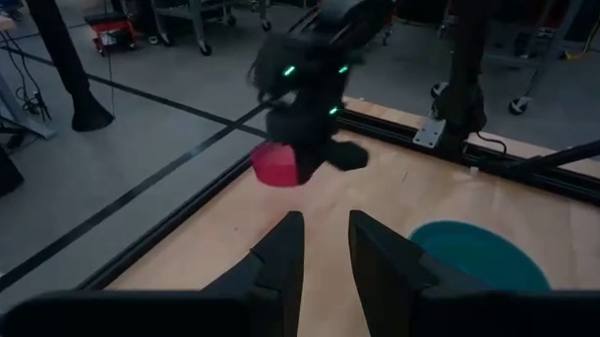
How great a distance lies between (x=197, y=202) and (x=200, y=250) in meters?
0.102

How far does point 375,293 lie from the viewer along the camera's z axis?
8.1cm

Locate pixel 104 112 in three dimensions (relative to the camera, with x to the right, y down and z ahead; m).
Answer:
(-1.442, -0.413, 2.332)

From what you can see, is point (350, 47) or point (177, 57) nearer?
point (350, 47)

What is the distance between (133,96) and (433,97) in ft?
8.326

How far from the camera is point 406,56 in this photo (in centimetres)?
356.3

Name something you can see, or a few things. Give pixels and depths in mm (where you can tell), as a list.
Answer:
- teal bowl [479, 255]: 389 mm
- small magenta-red bowl [275, 167]

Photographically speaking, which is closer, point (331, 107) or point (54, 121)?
point (331, 107)

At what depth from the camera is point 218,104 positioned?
257.4 cm

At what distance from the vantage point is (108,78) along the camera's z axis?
2.976 meters

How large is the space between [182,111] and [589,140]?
2946 millimetres

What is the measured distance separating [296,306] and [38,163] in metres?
2.450

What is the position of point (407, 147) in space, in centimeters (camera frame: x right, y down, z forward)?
(26.0, -5.0, 77.0)

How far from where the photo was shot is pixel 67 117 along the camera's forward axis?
237.5cm

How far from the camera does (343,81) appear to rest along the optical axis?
44.5 cm

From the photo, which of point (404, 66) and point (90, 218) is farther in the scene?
point (404, 66)

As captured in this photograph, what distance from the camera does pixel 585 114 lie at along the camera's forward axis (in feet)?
8.188

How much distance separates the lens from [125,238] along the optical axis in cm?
147.8
